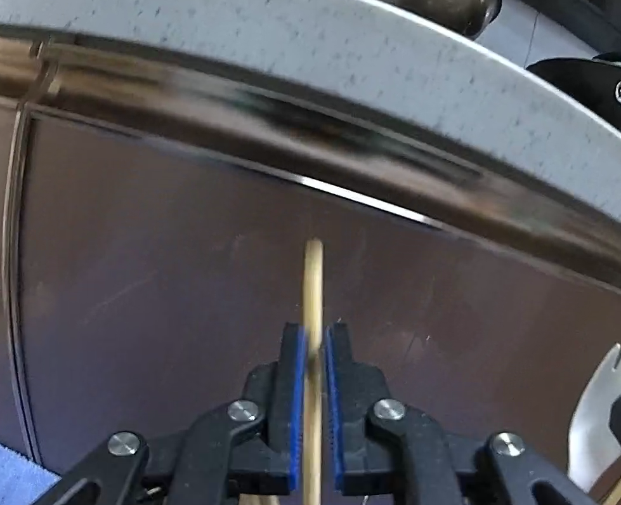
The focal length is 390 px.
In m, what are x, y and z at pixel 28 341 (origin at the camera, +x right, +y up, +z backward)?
(-0.165, -0.054, -0.180)

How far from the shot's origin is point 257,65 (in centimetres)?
13.5

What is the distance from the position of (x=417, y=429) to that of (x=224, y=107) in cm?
13.2

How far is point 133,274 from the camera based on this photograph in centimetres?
16.9

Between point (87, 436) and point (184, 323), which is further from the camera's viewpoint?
point (87, 436)

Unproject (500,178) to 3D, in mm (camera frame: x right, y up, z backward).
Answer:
(86, 32, -159)

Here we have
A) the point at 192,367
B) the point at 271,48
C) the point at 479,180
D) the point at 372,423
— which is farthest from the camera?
the point at 192,367

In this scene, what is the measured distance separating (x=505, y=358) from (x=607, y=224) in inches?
3.72

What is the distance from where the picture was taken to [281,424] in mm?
78

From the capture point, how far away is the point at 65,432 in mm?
204

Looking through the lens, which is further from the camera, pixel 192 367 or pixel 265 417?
pixel 192 367

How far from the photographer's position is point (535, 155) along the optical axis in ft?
0.49

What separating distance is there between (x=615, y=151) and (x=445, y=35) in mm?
110

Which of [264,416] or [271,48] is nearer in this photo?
[264,416]

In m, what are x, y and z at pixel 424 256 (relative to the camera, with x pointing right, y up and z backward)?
(0.051, -0.002, -0.171)

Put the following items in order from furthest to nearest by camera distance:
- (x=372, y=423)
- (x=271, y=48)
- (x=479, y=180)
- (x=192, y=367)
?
1. (x=192, y=367)
2. (x=479, y=180)
3. (x=271, y=48)
4. (x=372, y=423)

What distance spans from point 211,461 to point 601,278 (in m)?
0.22

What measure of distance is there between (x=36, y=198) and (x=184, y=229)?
3.20 inches

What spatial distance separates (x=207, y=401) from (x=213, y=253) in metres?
0.09

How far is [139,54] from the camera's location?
0.14 metres

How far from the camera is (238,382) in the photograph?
190 millimetres

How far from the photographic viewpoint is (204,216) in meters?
0.16

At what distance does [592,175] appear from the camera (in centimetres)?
15.4
